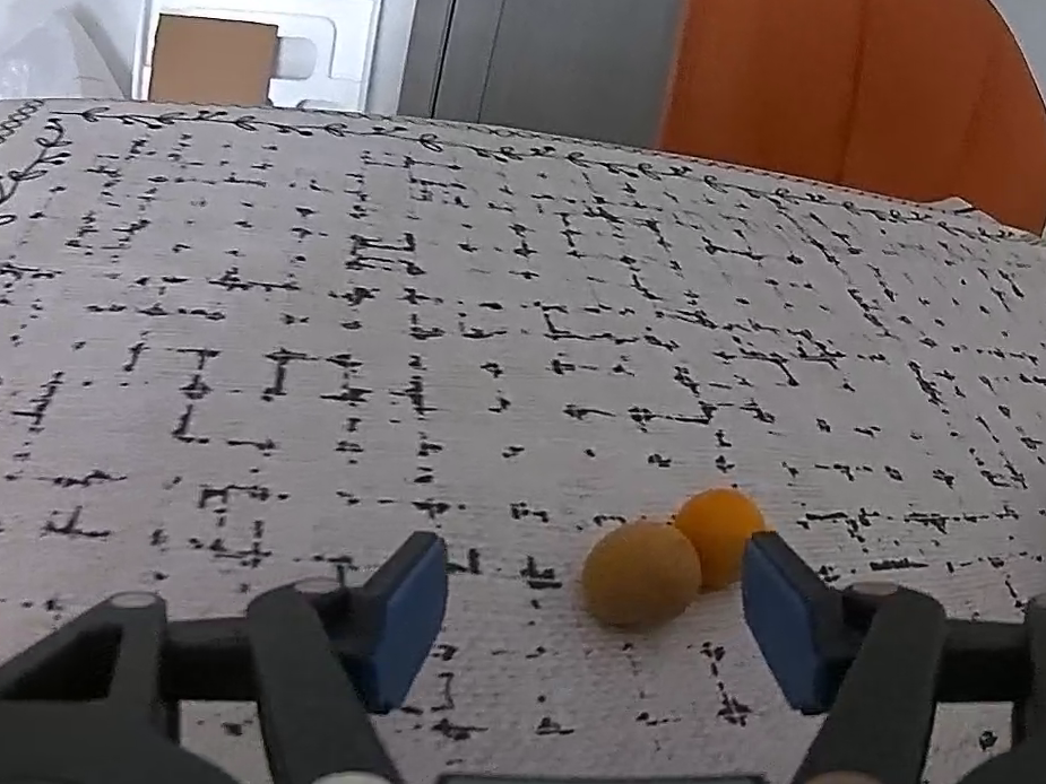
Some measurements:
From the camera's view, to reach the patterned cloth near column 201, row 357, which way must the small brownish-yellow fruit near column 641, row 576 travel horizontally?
left
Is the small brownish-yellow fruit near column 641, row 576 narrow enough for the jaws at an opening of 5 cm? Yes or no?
yes
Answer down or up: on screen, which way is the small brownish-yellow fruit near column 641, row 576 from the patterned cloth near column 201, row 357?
down
